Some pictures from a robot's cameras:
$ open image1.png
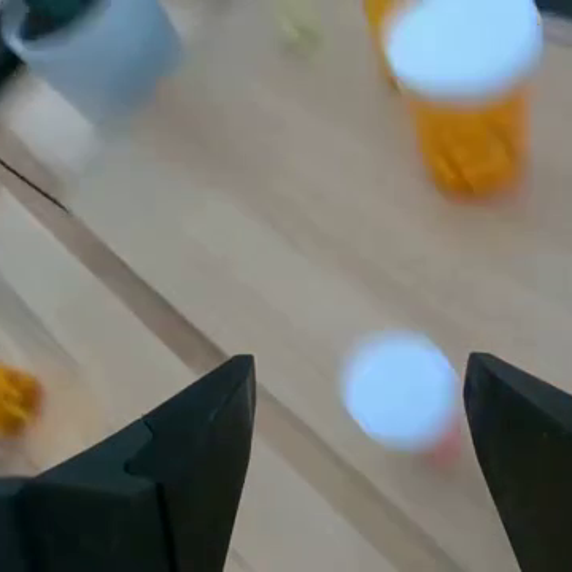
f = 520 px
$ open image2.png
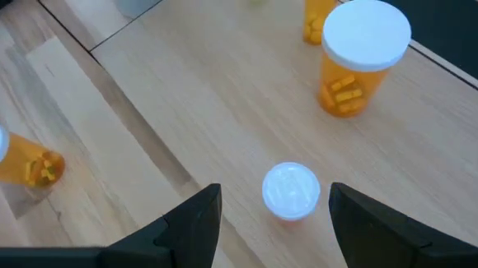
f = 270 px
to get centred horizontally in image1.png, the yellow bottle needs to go left.
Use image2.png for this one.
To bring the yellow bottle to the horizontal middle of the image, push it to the right.
